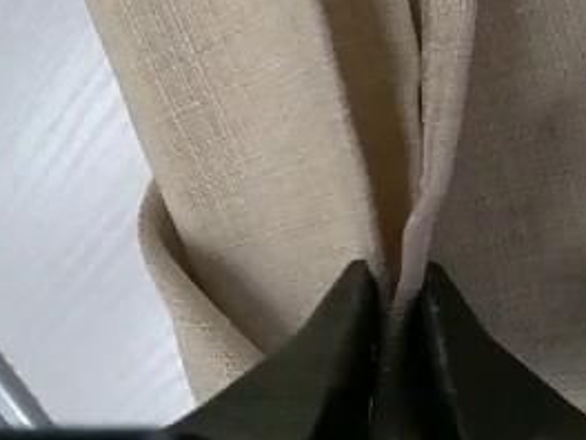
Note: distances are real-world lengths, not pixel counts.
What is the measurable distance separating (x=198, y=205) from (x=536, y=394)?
95mm

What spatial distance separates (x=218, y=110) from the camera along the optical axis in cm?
16.1

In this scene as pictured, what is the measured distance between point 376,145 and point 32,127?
0.330 ft

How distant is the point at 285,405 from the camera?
0.09 m

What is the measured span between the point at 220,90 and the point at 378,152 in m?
0.03

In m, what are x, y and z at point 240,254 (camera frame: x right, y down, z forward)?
(-0.010, 0.006, 0.170)

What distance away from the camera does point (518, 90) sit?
13.4cm

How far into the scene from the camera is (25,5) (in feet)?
0.65

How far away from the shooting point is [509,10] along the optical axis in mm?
130

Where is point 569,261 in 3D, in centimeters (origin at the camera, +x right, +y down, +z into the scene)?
(4.6, 0.7, 14.0)

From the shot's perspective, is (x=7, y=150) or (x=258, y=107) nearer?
(x=258, y=107)

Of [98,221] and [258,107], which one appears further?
[98,221]

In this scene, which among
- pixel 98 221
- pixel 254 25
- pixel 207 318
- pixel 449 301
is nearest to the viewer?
pixel 449 301

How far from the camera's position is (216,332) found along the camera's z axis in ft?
0.57

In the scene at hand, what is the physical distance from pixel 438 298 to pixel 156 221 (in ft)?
0.25

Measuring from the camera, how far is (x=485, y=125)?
0.14 meters

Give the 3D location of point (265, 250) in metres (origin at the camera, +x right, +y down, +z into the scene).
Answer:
(-0.005, 0.006, 0.167)

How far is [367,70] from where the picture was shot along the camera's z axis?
144mm

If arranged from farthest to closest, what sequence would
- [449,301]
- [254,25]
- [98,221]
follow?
[98,221] → [254,25] → [449,301]

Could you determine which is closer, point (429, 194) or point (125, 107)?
point (429, 194)

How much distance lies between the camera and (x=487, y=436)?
0.08 meters

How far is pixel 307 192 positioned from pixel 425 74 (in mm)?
31
